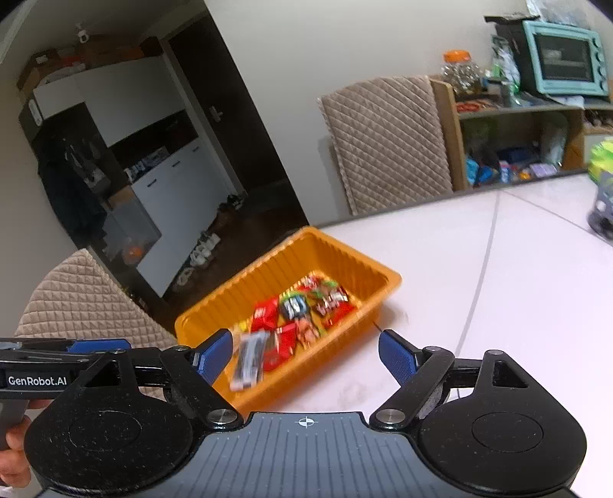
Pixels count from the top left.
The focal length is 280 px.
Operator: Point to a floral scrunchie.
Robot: I can't tell, because I don't see any floral scrunchie.
Operator: Where in the image do you see the tray, and how far from the camera (in m)?
Robot: column 307, row 261, 0.47 meters
Operator: How far is point column 502, row 132 from point column 166, row 208 (m)? Roughly is fine. Reply in plain English.
Robot: Straight-line distance, point column 502, row 132 to point column 166, row 208: 2.41 meters.
Operator: Which of point column 230, row 81 and the silver packet near column 249, row 358 is the camera farther from? Use a full sentence.
Robot: Comparing the silver packet near column 249, row 358 and point column 230, row 81, the more distant object is point column 230, row 81.
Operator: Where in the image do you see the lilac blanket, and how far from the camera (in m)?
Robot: No lilac blanket in view, so I can't say.
